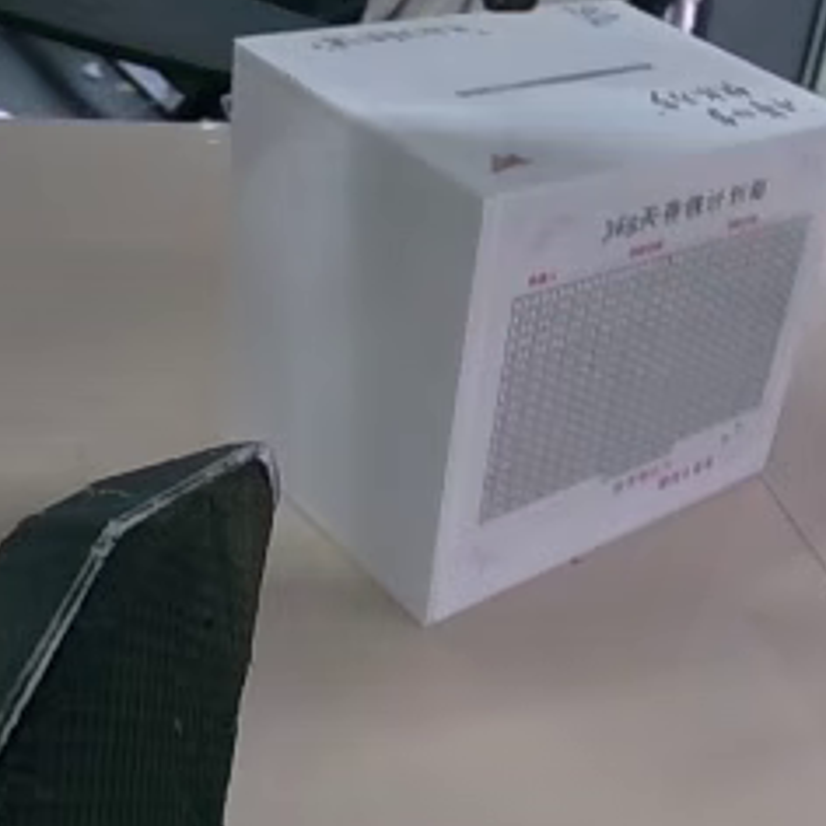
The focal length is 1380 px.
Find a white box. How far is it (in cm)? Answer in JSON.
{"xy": [537, 288], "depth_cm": 38.0}
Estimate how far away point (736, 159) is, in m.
0.42
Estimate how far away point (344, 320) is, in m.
0.40
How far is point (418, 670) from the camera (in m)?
0.40
